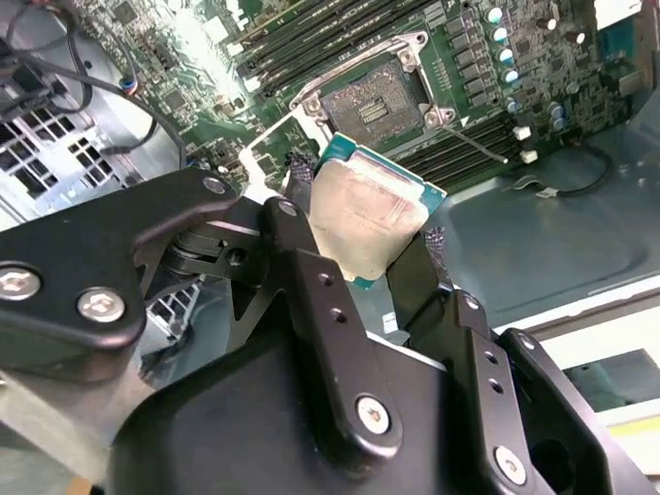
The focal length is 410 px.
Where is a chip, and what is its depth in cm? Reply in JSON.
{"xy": [374, 108], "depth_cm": 28.8}
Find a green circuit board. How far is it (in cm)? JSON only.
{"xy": [225, 66], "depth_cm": 27.7}
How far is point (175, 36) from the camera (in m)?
0.267
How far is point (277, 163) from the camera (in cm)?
31.7
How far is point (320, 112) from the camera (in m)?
0.289
